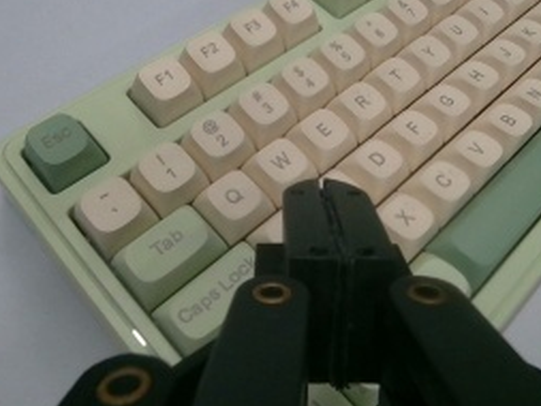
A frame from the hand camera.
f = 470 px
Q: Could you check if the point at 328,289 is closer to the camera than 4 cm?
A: no
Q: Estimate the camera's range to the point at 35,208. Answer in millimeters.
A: 134
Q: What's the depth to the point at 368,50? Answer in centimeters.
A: 17
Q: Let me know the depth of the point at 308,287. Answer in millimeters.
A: 77
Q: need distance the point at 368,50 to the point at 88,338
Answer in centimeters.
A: 14
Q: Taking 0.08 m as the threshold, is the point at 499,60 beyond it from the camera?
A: yes
